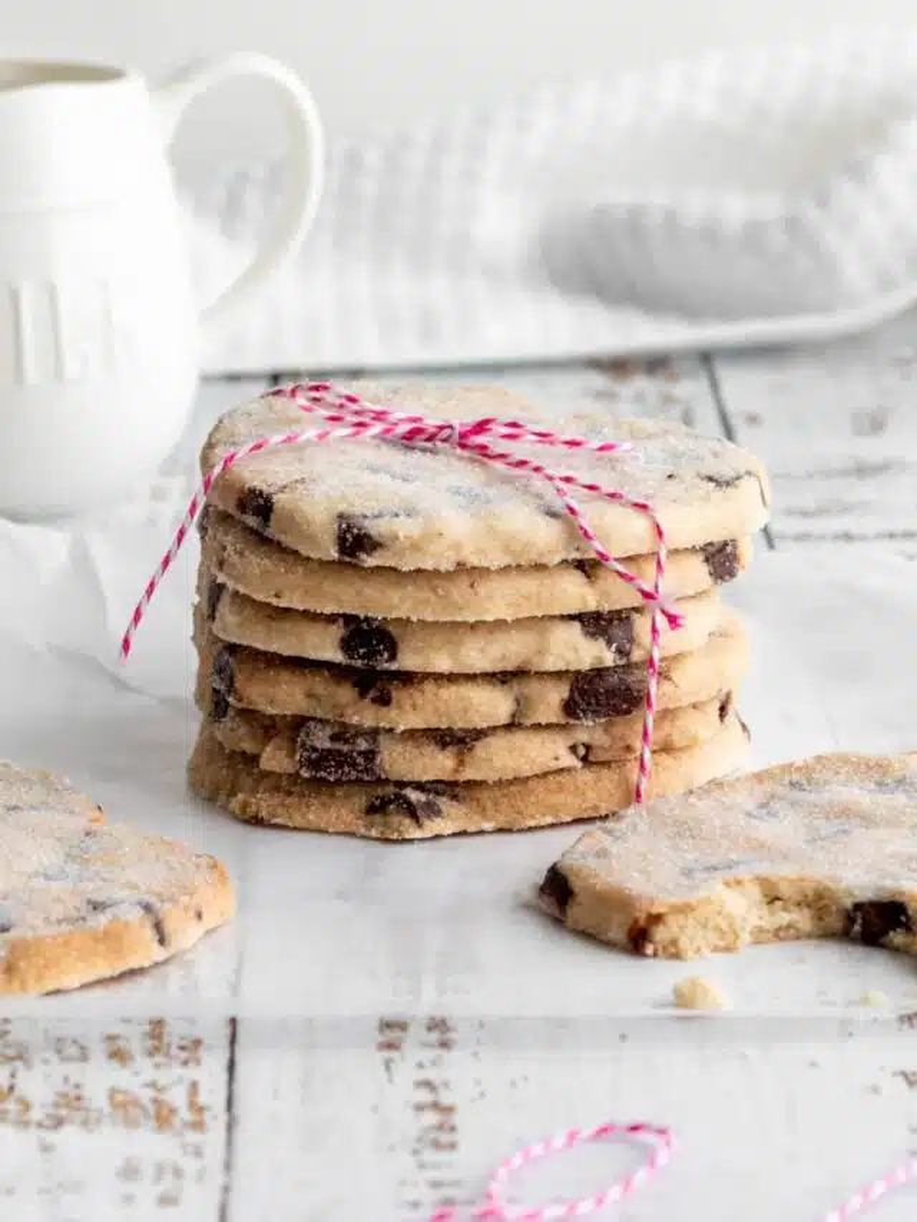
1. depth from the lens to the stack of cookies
46.7 cm
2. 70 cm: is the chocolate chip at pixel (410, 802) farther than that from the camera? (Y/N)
N
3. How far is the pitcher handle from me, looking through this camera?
60.9 cm
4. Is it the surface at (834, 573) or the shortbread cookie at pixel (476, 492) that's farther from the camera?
the surface at (834, 573)
